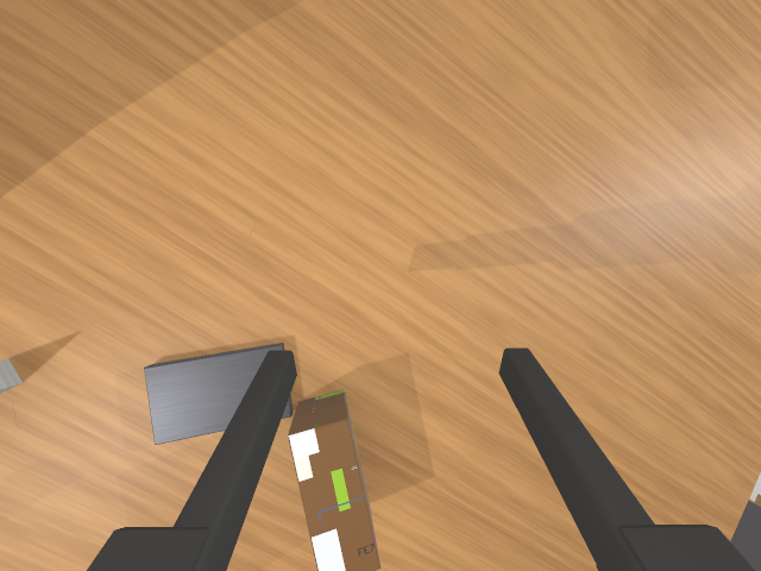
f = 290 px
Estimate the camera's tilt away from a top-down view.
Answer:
10 degrees
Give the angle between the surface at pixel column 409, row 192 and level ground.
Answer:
0 degrees
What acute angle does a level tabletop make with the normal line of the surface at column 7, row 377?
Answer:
0 degrees
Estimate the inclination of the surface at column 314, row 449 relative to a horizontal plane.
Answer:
0 degrees
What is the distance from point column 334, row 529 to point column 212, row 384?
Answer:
11.6 centimetres
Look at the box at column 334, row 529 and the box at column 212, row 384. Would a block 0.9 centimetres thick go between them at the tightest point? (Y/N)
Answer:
N
